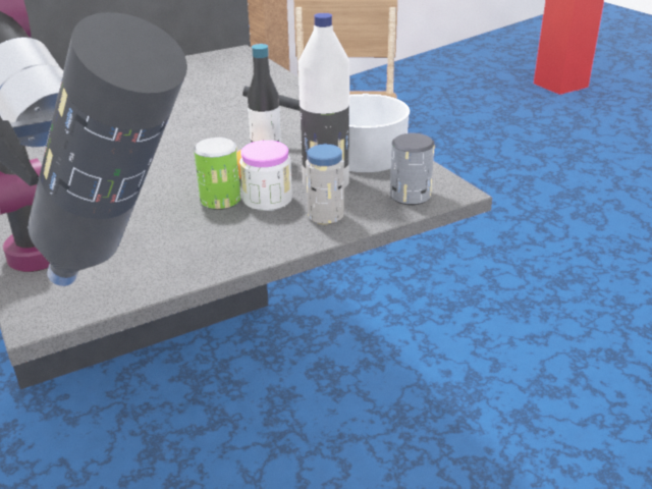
Q1. The surface at x=447, y=465 vs the bottle near x=263, y=99, which is nearer the lens?
A. the surface at x=447, y=465 B. the bottle near x=263, y=99
A1. B.

Q2. Is it more than 9.3 ft from the camera to the can near x=412, y=168?
A. No B. Yes
A2. A.

Q3. Of the jar near x=266, y=175 and the surface at x=123, y=129, which one is farther from the camera?
A. the surface at x=123, y=129 B. the jar near x=266, y=175
A3. B.

Q4. Say the depth of the surface at x=286, y=128.
A. 5.3 ft B. 16.7 ft C. 9.4 ft
A4. A.

